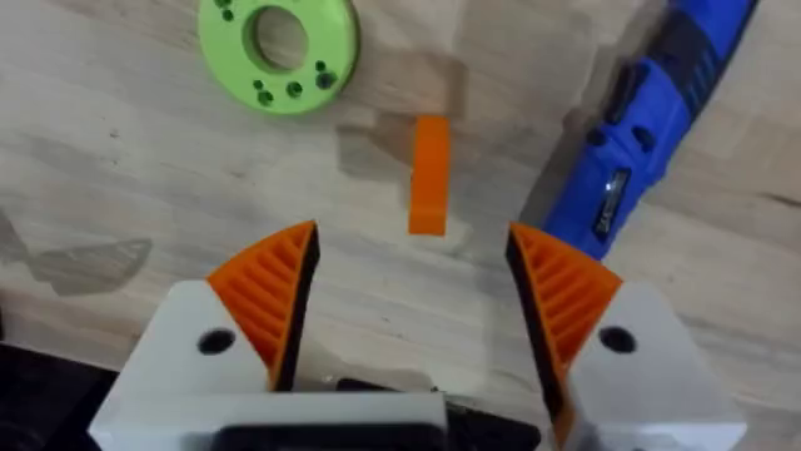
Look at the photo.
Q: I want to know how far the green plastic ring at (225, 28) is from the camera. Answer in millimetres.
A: The green plastic ring at (225, 28) sits about 263 mm away.
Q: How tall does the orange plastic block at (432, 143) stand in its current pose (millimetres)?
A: It's 89 mm tall.
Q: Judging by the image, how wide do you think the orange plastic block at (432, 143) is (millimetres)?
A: About 20 mm, judging by the image.
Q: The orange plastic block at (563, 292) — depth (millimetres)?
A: 101 mm, roughly.
